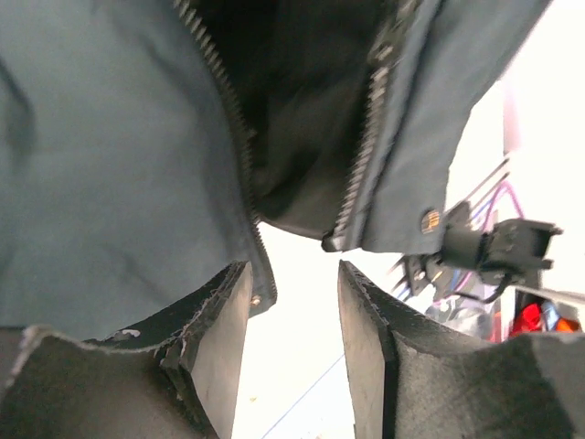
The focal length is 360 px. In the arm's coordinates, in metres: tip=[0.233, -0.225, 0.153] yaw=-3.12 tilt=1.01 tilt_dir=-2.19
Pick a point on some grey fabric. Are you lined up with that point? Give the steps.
Grey fabric: at (122, 215)
Spot straight below the gripper: (188, 238)
Offset right in the image ≈ -0.038 m
Offset up in the image ≈ 0.017 m
Image right, in the arm's axes = (cos(yaw), sin(yaw)) = (cos(-3.12), sin(-3.12)) = (-1.000, -0.022)
Image up, in the arm's axes = (-sin(yaw), cos(yaw)) = (0.022, -1.000)
Move = offset right · image right + offset up · image up = -0.038 · (-1.000, -0.022) + 0.017 · (0.022, -1.000) = (0.038, -0.016) m
Goal = tip + move = (0.233, -0.225) + (0.038, -0.016) = (0.271, -0.241) m
Length of the move = √(0.038² + (-0.016)²) = 0.041 m
Lined up (within 0.02 m)? 0.041 ≥ 0.02, so no
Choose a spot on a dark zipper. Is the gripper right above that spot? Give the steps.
Dark zipper: at (234, 116)
Spot straight below the gripper: (188, 238)
Offset right in the image ≈ 0.005 m
Offset up in the image ≈ 0.067 m
Image right, in the arm's axes = (cos(yaw), sin(yaw)) = (cos(-3.12), sin(-3.12)) = (-1.000, -0.022)
Image up, in the arm's axes = (-sin(yaw), cos(yaw)) = (0.022, -1.000)
Move = offset right · image right + offset up · image up = 0.005 · (-1.000, -0.022) + 0.067 · (0.022, -1.000) = (-0.004, -0.067) m
Goal = tip + move = (0.233, -0.225) + (-0.004, -0.067) = (0.229, -0.292) m
Length of the move = √((-0.004)² + (-0.067)²) = 0.067 m
Lined up (within 0.02 m)? 0.067 ≥ 0.02, so no
